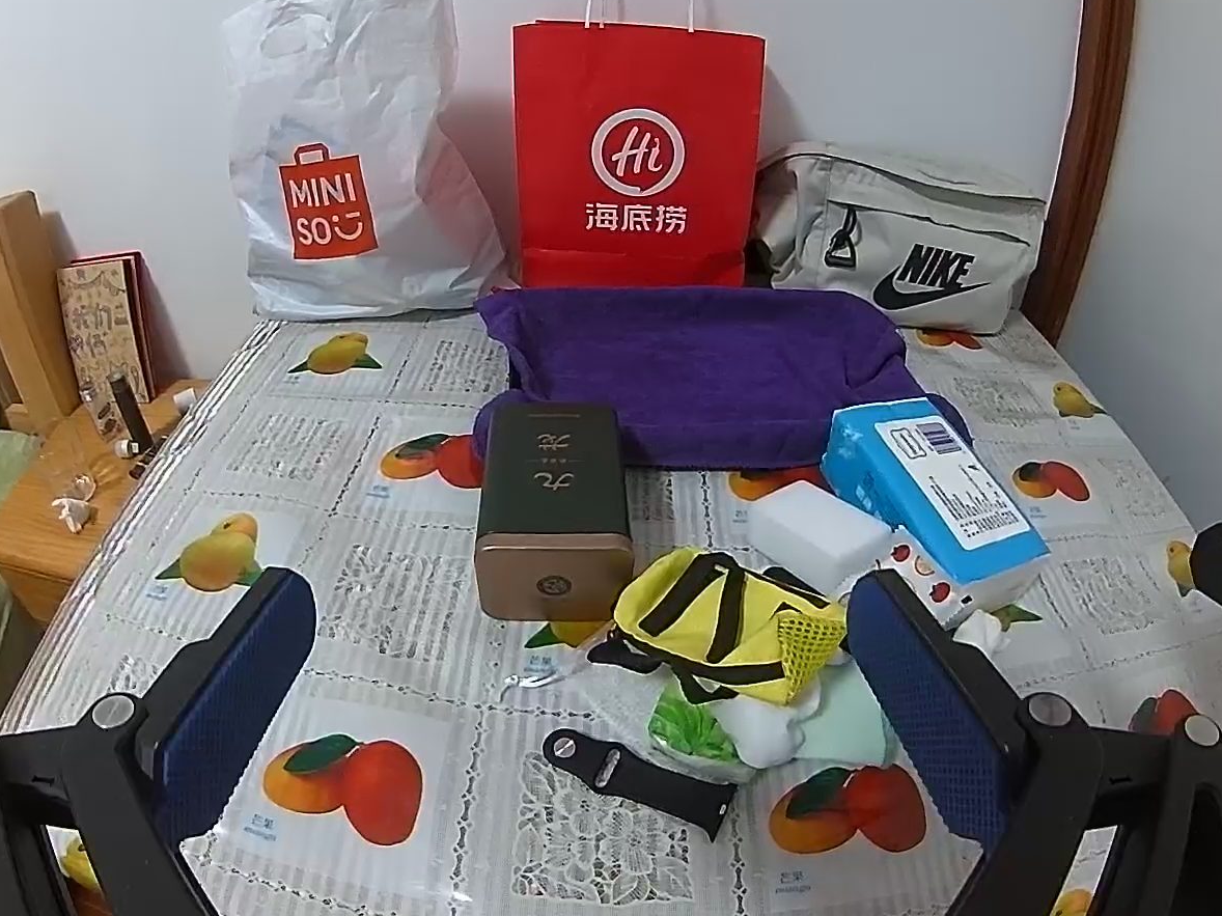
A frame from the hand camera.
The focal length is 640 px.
- Who is nearer to the camera, the purple towel at pixel (693, 362) or the white sponge at pixel (817, 533)?
A: the white sponge B: the purple towel
- A
- What's the overall length of the dark green box at pixel (553, 507)?
A: 3.1 centimeters B: 5.0 centimeters C: 13.2 centimeters D: 8.1 centimeters
- C
- Is the dark green box at pixel (553, 507)'s width under 4 centimeters?
A: No B: Yes
- A
- Which has the larger distance to the camera, the dark green box at pixel (553, 507) or the black watch strap at pixel (641, 782)?
A: the dark green box B: the black watch strap
- A
- Is the white Miniso bag at pixel (340, 160) or is the blue tissue pack at pixel (932, 492) the farther one from the camera?
A: the white Miniso bag B: the blue tissue pack
- A
